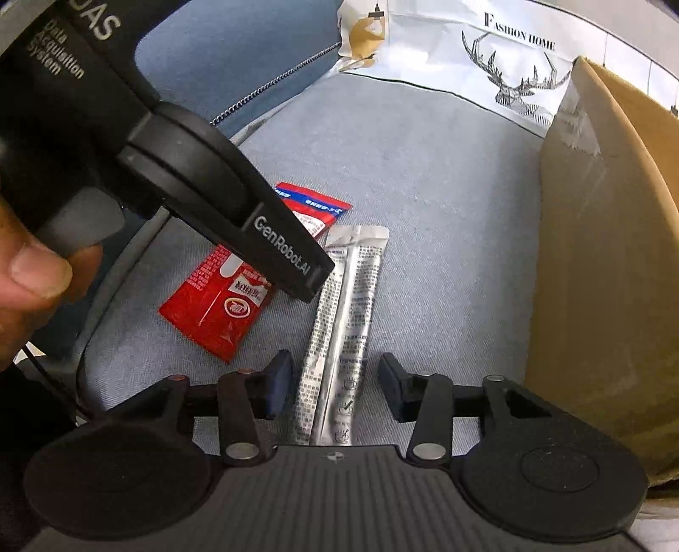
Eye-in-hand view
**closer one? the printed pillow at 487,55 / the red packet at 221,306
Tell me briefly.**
The nearer one is the red packet.

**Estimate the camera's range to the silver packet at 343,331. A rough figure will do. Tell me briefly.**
Close to 162 mm.

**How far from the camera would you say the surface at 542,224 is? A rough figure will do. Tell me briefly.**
Its depth is about 217 mm.

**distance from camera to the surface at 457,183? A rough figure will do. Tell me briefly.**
Roughly 244 mm from the viewpoint.

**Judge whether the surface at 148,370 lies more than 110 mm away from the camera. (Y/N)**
Y

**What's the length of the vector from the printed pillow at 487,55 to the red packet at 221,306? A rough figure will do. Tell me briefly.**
Roughly 517 mm.

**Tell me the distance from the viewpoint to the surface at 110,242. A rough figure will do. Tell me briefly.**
I'd estimate 179 mm.

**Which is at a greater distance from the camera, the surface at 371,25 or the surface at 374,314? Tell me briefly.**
The surface at 371,25 is further away.

